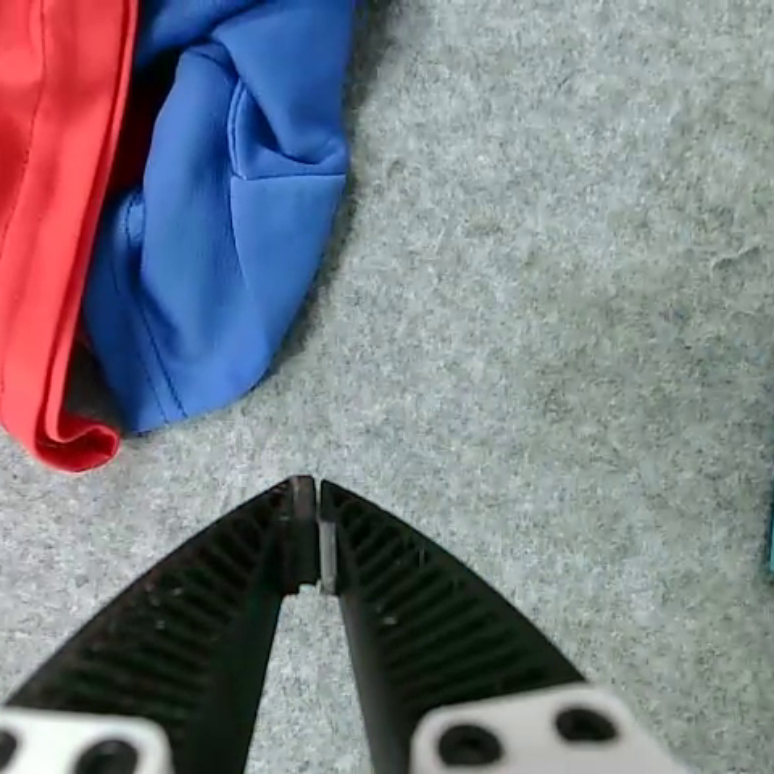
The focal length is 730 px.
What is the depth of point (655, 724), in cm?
23.8
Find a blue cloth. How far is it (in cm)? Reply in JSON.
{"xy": [208, 250], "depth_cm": 20.7}
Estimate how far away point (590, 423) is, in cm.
23.3
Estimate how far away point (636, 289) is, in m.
0.23
